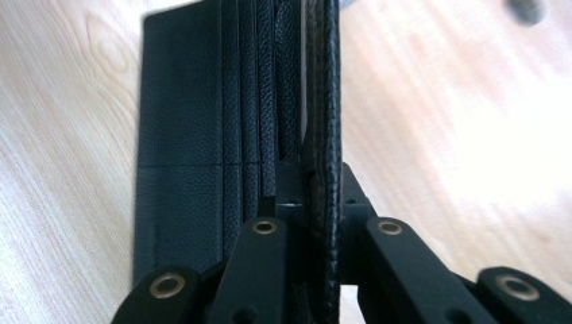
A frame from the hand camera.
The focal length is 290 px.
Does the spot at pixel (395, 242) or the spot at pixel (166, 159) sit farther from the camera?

spot at pixel (166, 159)

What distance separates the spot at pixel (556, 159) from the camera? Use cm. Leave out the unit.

27

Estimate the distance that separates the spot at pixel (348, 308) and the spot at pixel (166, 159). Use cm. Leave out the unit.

15

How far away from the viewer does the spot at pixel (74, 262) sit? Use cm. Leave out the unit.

16

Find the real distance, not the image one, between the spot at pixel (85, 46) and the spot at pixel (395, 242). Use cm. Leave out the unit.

22

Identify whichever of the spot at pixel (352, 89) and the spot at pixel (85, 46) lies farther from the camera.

spot at pixel (352, 89)

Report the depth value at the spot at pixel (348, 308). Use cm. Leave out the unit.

20

